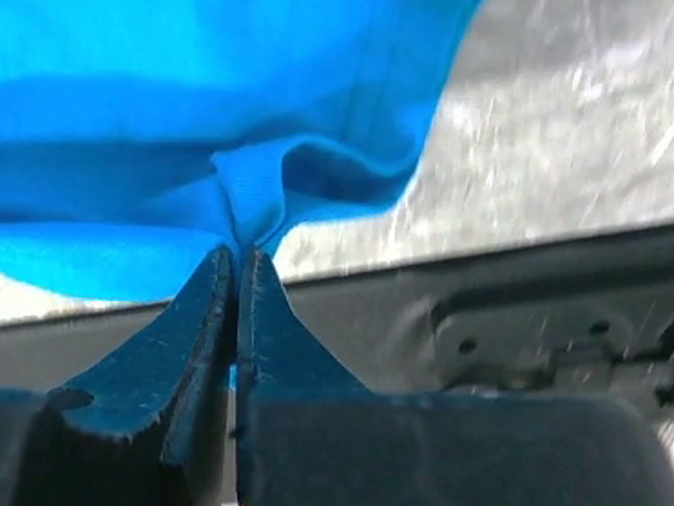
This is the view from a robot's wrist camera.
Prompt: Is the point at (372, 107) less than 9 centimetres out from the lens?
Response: No.

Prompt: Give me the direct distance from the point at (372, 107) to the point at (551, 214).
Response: 7 centimetres.

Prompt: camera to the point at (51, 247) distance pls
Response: 19 centimetres.

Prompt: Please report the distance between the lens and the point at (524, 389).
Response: 26 centimetres.

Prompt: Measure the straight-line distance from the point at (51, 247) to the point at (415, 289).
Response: 11 centimetres.

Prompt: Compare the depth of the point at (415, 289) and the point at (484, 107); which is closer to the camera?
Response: The point at (484, 107).

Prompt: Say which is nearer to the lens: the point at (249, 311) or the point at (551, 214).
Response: The point at (249, 311).

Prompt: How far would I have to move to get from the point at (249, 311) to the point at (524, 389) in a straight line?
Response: 17 centimetres.

